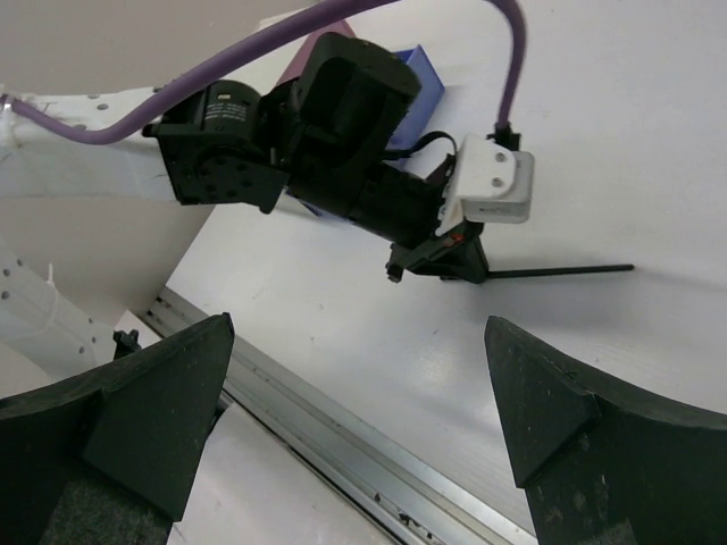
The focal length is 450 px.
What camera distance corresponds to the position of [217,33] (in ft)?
2.691

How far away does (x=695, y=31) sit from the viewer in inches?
16.84

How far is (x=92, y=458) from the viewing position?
0.254 feet

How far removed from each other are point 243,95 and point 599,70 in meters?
0.383

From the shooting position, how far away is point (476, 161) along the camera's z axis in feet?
0.913

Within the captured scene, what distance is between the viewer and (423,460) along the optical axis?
1.262 feet

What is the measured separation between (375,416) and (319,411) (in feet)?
0.244

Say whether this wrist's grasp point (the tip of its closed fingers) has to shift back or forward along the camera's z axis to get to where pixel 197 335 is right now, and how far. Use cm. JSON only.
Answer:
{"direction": "back", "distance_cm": 2.6}

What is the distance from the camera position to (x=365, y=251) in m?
0.545

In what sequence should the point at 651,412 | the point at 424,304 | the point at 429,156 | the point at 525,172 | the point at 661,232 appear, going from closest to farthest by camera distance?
the point at 651,412 < the point at 525,172 < the point at 661,232 < the point at 424,304 < the point at 429,156

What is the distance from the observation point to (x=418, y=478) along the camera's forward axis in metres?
0.383

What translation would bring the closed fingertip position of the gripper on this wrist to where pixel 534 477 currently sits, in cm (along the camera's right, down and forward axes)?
(4.4, 3.0, -4.5)

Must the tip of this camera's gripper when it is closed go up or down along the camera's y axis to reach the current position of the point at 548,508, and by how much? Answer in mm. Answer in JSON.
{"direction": "down", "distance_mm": 33}

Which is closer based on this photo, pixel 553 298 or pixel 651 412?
pixel 651 412

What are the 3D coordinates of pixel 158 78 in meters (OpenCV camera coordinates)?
(-0.375, -0.332, 0.769)

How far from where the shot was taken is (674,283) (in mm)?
336

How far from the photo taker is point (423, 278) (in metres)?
0.474

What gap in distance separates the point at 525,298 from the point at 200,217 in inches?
26.85

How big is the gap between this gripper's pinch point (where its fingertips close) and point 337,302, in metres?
0.383

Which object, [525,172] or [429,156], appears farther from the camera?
[429,156]

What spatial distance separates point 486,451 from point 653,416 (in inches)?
12.56

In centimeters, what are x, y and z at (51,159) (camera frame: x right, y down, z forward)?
(-19.5, -6.6, 26.6)

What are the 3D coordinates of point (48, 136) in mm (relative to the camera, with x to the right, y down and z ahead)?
(-190, -77, 257)

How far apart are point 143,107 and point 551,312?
1.089 feet

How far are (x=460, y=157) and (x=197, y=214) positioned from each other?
2.294 ft

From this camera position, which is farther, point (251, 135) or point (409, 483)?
point (409, 483)

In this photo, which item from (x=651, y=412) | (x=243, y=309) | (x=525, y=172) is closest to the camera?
(x=651, y=412)
